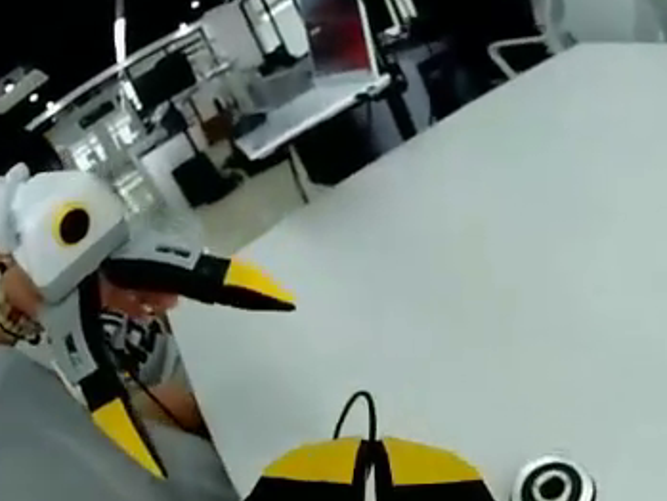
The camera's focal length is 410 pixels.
What distance separates pixel (492,50) from the camera? Roughly is fine. Don't use digits.
one thousand five hundred seventy-one millimetres
Estimate the distance from the camera to pixel (367,270). Roughly is fine. Don't use digits.
four hundred six millimetres
How far is pixel (127,232) from me, looking through this camera? Roughly is fine. Don't use digits.
two hundred forty-six millimetres
Depth reading at pixel (566,410)? Roughly is fine. Don't use digits.
one hundred ninety-eight millimetres
What's the camera depth reading for pixel (620,333)? Roughly is fine. Don't use digits.
two hundred seventeen millimetres
From where this photo was taken, how far away is pixel (247,209)? Roughly is fine. Don't use digits.
three thousand eighty-five millimetres
Guess how far pixel (237,217) is from the lens. Roughly is fine. Don't use digits.
three thousand twenty-nine millimetres
How far is pixel (566,410) located from pixel (620,333)? Roughly is fine. Don't use digits.
sixty-nine millimetres
